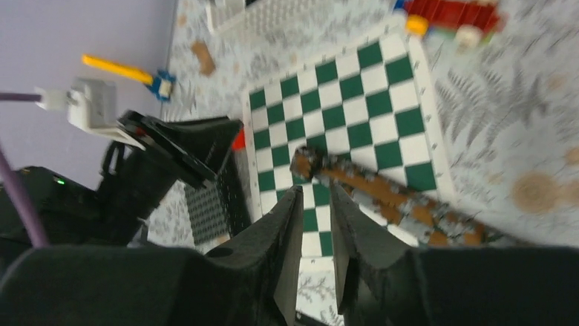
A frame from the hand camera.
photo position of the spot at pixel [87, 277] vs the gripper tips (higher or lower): Lower.
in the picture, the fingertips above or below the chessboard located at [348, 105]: Below.
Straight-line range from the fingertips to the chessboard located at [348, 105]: 35 cm.
